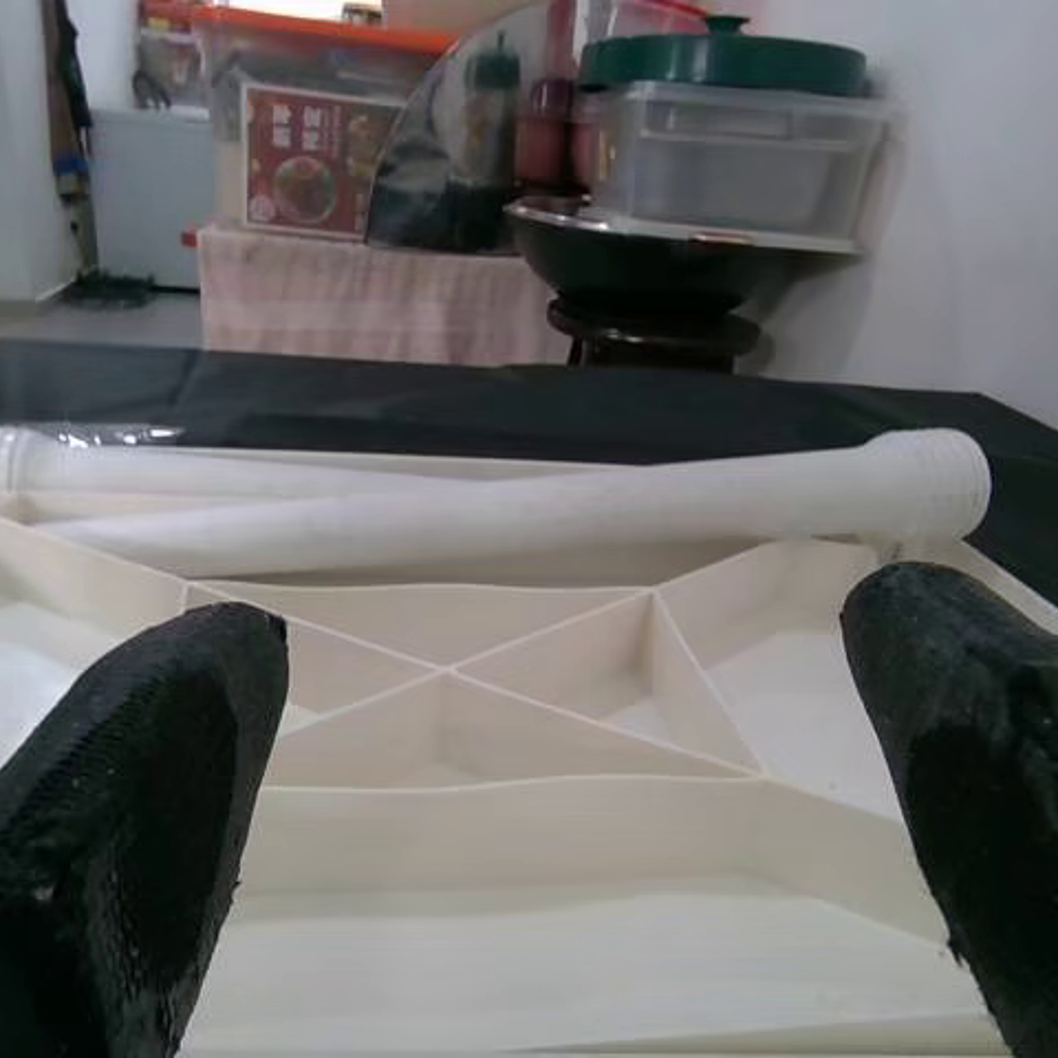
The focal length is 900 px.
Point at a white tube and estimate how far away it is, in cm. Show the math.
Position in the image: (907, 486)
Opposite edges: (65, 535), (989, 481)
Size in pixels = sqrt((989 - 65)**2 + (535 - 481)**2) = 926 px
Real size ~ 36.1 cm
Distance = focal length * real size / size in pixels = 900 * 36.1 / 926 = 35.1 cm
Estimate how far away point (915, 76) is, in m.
0.912
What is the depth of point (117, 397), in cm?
55.5
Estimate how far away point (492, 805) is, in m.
0.226
